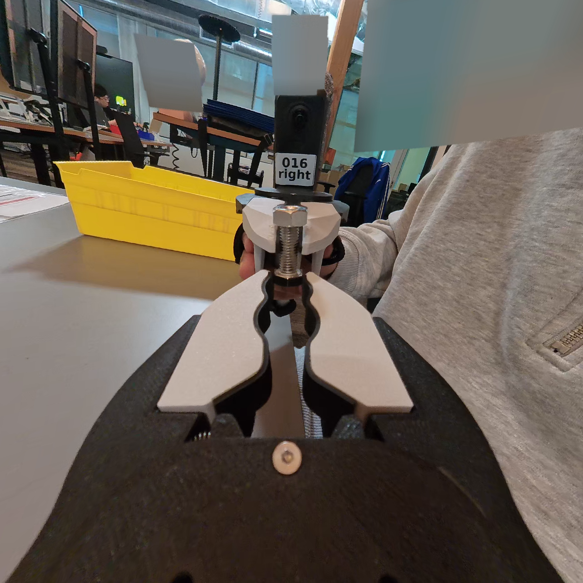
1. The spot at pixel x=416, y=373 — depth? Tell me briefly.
Depth: 2.8 inches.
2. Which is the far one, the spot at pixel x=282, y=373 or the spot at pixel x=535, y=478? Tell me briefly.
Farther: the spot at pixel x=282, y=373
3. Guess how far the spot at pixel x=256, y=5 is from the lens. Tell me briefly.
Estimated at 149.8 inches.
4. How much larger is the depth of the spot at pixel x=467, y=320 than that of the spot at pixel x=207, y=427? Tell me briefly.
My estimate is 5.4 inches.
